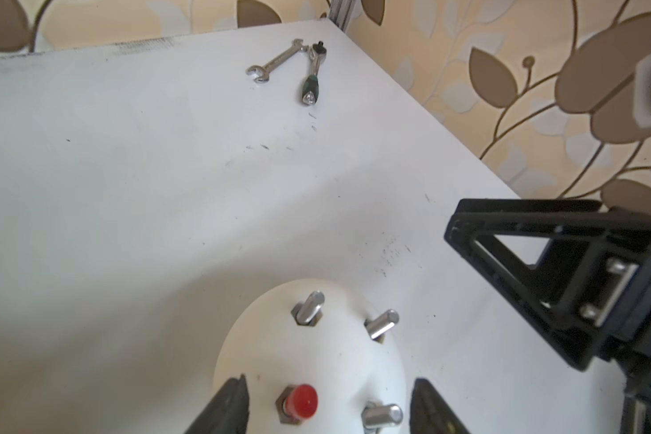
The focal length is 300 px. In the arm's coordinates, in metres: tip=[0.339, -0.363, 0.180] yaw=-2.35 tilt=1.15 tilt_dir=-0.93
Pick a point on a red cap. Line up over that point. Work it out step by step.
Red cap: at (302, 400)
Going straight down, the gripper lands at: (302, 409)
Error right in the image ≈ -0.001 m
Error up in the image ≈ 0.003 m
Image right, in the arm's axes = (cos(yaw), sin(yaw)) = (cos(-2.35), sin(-2.35)) = (-0.703, -0.711)
Image up, in the arm's axes = (-sin(yaw), cos(yaw)) = (0.711, -0.703)
Move = error right × image right + error up × image up = -0.001 × (-0.703, -0.711) + 0.003 × (0.711, -0.703) = (0.003, -0.001) m
New position = tip + move = (0.339, -0.363) + (0.003, -0.001) = (0.342, -0.364) m
Length of the move = √(0.003² + (-0.001)²) = 0.003 m
Lined up before moving (within 0.02 m)? 0.003 < 0.02, so yes
